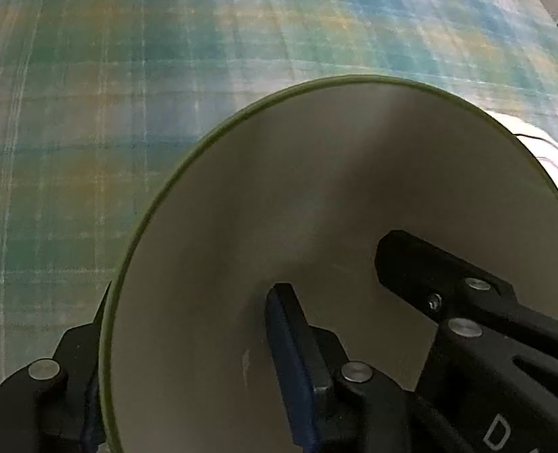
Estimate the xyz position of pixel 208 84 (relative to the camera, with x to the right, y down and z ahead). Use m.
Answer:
(-0.041, -0.085, 0.234)

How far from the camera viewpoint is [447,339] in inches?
2.87

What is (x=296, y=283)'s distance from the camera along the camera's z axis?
0.433 ft

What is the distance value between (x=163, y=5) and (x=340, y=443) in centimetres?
27.8

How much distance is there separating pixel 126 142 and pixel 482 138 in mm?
174

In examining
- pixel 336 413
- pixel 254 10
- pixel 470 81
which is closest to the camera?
pixel 336 413

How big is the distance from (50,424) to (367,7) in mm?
350

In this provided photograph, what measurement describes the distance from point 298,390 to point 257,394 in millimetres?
44

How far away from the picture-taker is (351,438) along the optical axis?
7.0cm

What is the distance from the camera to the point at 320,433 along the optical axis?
0.232ft

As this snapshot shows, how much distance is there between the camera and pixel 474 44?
0.34 m

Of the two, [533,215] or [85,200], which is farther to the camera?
[85,200]

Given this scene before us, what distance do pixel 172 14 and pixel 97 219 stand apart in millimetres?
155

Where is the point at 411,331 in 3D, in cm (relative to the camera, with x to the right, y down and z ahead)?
(4.7, 3.7, 13.8)

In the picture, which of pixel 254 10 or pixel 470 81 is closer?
pixel 254 10

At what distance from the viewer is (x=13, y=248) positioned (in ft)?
0.56

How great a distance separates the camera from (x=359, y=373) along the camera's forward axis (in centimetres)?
8.2

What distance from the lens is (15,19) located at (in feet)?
0.70

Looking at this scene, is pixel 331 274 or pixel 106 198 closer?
pixel 331 274

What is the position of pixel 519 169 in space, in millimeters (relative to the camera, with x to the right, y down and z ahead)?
(71, -14, 105)

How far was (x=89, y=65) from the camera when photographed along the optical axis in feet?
0.71

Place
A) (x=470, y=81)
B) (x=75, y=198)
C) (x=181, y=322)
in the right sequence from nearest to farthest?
(x=181, y=322)
(x=75, y=198)
(x=470, y=81)

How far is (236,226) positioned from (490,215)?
0.08 meters
